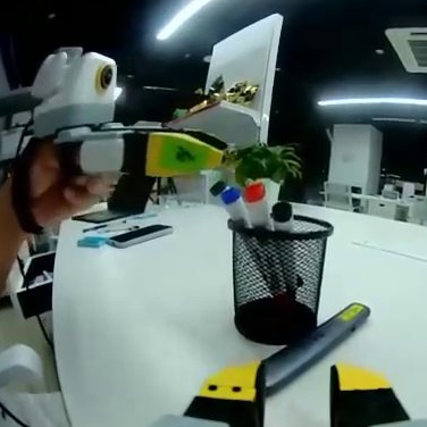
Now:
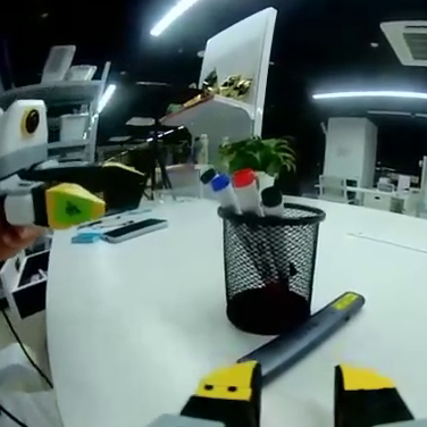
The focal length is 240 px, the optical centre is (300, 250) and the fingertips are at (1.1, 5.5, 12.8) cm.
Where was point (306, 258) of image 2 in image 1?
[313, 271]
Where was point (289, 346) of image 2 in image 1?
[295, 357]
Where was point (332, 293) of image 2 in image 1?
[338, 304]
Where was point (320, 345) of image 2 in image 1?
[326, 356]
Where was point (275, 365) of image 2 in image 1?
[282, 375]
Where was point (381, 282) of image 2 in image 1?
[386, 292]
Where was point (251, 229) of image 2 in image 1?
[261, 243]
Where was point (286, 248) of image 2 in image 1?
[295, 261]
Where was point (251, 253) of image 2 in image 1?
[261, 266]
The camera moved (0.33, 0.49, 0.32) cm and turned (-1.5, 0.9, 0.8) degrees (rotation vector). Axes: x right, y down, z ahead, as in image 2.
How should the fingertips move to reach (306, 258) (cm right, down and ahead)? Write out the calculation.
Match in image 1: (313, 271)
Lens distortion: small
With the camera's turn undone = (313, 271) rotated by (1.5, -0.9, -0.8) degrees = (309, 265)
Parallax in y = 265 - 258 = 7 px, too small to triangulate
Depth ≈ 18.2 cm
Right of the camera = (x - centre x) × depth / focal length = (306 - 300) × 18.2 / 240 = 0.5 cm
Down from the camera = (y - centre y) × depth / focal length = (258 - 250) × 18.2 / 240 = 0.6 cm
From the fingertips = (right, down, depth) - fingertips = (0.5, 0.6, 18.2) - (1.1, 5.5, 12.8) = (-0.6, -4.9, 5.4) cm
Between the fingers? no
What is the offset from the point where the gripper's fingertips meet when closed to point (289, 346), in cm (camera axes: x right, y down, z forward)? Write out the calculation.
Match in image 1: (295, 357)
Lens distortion: small
With the camera's turn undone = (295, 357) rotated by (1.5, -0.9, -0.8) degrees = (293, 350)
Parallax in x = 293 - 289 = 4 px, too small to triangulate
Depth ≈ 15.7 cm
Right of the camera ≈ -0.8 cm
Down from the camera ≈ 6.7 cm
From the fingertips = (right, down, depth) - fingertips = (-0.8, 6.7, 15.7) - (1.1, 5.5, 12.8) = (-1.9, 1.2, 2.9) cm
Between the fingers? no
